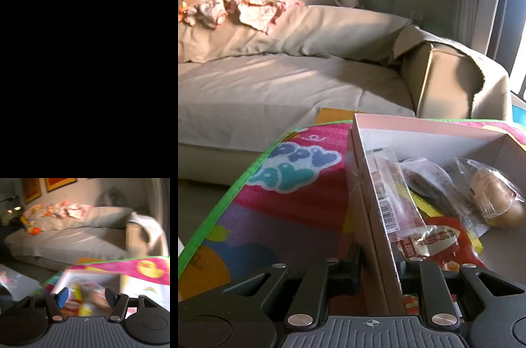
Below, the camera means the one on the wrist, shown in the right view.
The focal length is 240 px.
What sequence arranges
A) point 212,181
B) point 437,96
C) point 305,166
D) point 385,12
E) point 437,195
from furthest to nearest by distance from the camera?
point 385,12 → point 212,181 → point 437,96 → point 305,166 → point 437,195

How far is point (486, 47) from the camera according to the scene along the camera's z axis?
0.798 meters

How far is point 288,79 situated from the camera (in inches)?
29.07

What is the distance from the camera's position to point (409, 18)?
3.409 ft

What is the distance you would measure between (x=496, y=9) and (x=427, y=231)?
3.476ft

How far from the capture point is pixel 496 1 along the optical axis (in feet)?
2.201

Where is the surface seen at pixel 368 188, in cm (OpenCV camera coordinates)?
(1.0, 0.9, 14.8)

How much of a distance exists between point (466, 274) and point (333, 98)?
651 millimetres

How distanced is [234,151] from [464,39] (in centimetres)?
102.4

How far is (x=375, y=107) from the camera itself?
26.02 inches

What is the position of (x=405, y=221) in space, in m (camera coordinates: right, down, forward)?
(0.036, 0.032, 0.159)

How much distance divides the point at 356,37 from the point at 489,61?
2.226 ft

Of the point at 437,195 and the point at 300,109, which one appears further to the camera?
the point at 300,109

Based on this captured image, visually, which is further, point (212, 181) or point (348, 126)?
point (212, 181)

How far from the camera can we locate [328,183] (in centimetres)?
23.7

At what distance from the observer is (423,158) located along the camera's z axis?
24.1 centimetres

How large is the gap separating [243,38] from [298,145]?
1136 mm

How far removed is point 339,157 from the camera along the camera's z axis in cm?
27.4

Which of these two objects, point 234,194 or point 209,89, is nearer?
point 234,194

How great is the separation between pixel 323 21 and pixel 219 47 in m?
0.583

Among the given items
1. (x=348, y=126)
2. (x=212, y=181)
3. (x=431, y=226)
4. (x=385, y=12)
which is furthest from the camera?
(x=385, y=12)

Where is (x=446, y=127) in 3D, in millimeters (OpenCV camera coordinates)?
(98, -50, 238)

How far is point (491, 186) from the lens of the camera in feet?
0.618
